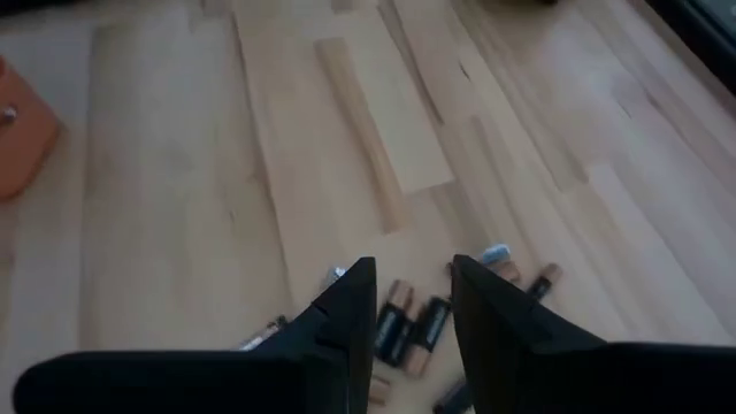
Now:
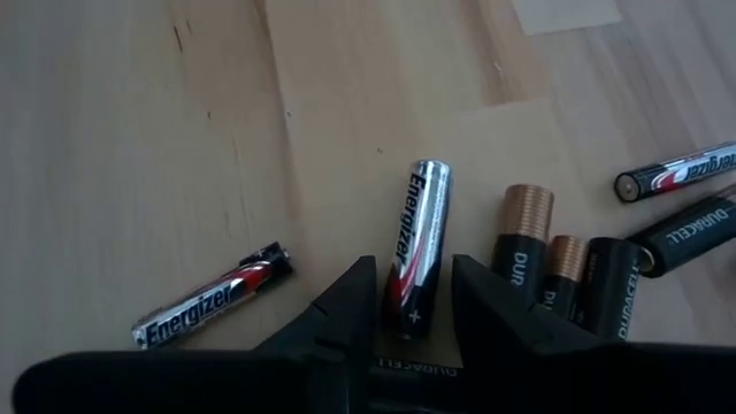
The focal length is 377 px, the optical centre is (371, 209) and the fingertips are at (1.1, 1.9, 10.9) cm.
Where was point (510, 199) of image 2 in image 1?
[394, 286]
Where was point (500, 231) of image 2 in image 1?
[387, 301]
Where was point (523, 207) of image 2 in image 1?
[395, 289]
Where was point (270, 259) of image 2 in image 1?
[280, 323]
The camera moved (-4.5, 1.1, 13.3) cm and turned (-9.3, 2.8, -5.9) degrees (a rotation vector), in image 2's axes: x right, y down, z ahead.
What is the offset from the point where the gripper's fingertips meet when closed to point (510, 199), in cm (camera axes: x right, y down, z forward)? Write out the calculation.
In image 1: (394, 286)
Lens distortion: small
Corrected for the turn = (394, 286) rotated by (9.3, -2.8, 5.9) degrees = (371, 225)
Parallax in x = 371 − 510 = -139 px
Pixels from centre = 371 − 371 = 0 px
Depth = (focal length × move right − pixels from centre × move ahead) ÷ parallax = (377 × (-4.5) − 0 × 13.3) ÷ (-139) = (-1696.5 − 0) ÷ (-139) = -1696.5 ÷ (-139) = 12.2 cm
Right of the camera = (x − centre x) × depth ÷ focal length = (510 − 371) × 12.2 ÷ 377 = 4.5 cm
Down from the camera = (y − centre y) × depth ÷ focal length = (199 − 209) × 12.2 ÷ 377 = -0.3 cm
Offset = (right, down, depth) − fingertips = (4.5, -0.3, 12.2) − (1.1, 1.9, 10.9) = (3.4, -2.2, 1.3) cm
Between the fingers? no
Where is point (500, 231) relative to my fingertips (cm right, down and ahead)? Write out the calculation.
In image 1: (387, 301)
Lens distortion: small
Corrected for the turn = (387, 301) rotated by (9.3, -2.8, 5.9) degrees = (362, 238)
Parallax in x = 362 − 500 = -138 px
Pixels from centre = 362 − 371 = -9 px
Depth = (focal length × move right − pixels from centre × move ahead) ÷ parallax = (377 × (-4.5) − (-9) × 13.3) ÷ (-138) = (-1696.5 − (-119.7)) ÷ (-138) = -1576.8 ÷ (-138) = 11.4 cm
Right of the camera = (x − centre x) × depth ÷ focal length = (500 − 371) × 11.4 ÷ 377 = 3.9 cm
Down from the camera = (y − centre y) × depth ÷ focal length = (231 − 209) × 11.4 ÷ 377 = 0.7 cm
Offset = (right, down, depth) − fingertips = (3.9, 0.7, 11.4) − (1.1, 1.9, 10.9) = (2.8, -1.2, 0.5) cm
Between the fingers? maybe
